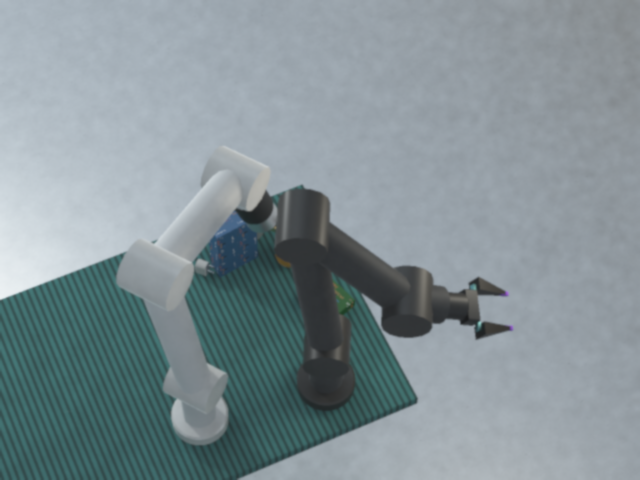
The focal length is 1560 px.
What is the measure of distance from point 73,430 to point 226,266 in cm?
48.2

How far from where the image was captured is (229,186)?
2773 millimetres

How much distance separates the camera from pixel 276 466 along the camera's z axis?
4053 mm

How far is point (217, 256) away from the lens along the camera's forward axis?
333.4 cm

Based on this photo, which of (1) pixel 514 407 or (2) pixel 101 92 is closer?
(1) pixel 514 407

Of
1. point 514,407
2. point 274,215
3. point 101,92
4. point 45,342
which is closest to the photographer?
point 274,215

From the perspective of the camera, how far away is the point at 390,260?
437.1 cm

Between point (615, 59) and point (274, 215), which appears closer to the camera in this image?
point (274, 215)

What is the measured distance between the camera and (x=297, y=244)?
268.5cm

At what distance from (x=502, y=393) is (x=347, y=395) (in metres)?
1.03

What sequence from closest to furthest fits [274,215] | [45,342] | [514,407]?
[274,215]
[45,342]
[514,407]

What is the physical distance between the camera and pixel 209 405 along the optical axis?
3061mm

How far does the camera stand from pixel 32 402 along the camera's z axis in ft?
10.67

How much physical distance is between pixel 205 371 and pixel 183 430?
24.9cm

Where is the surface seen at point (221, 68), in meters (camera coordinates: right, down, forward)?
(-0.297, -0.517, 4.705)

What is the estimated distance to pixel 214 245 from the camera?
3.31m

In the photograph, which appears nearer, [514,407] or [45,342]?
[45,342]

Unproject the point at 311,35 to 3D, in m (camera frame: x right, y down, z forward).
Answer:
(-0.026, -0.625, 4.773)

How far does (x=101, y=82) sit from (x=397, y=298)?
6.925 feet

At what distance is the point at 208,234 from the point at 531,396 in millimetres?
1712

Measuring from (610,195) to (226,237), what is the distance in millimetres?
1590

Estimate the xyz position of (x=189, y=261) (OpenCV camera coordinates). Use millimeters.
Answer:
(-219, 36, 2627)

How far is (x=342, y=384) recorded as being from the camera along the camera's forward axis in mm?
3241
